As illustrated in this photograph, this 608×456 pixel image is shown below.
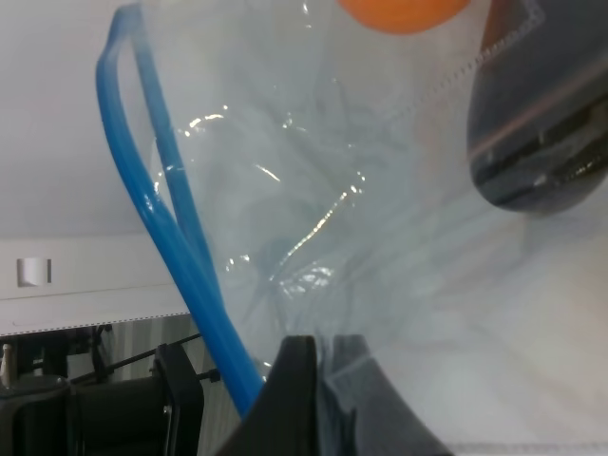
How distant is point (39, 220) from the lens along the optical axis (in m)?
0.978

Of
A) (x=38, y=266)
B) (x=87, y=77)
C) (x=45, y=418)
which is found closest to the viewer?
(x=45, y=418)

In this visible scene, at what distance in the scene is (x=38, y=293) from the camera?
1.544 metres

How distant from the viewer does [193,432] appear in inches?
24.56

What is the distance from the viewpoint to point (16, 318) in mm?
1553

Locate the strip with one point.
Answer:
(161, 199)

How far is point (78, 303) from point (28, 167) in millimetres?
773

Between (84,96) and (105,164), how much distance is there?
12.0cm

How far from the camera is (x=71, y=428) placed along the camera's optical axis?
0.574m

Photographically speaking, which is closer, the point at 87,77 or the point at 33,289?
the point at 87,77

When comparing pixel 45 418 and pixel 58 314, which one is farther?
pixel 58 314

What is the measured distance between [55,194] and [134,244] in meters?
0.626

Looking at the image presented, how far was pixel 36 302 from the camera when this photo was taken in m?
1.555

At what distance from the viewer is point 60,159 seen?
3.020ft

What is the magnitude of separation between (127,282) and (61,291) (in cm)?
17.2

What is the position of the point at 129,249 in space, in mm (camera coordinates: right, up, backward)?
(-472, -49, -1573)

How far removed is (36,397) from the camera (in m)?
0.549

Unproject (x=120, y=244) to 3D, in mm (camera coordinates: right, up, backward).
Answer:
(-492, -35, -1556)
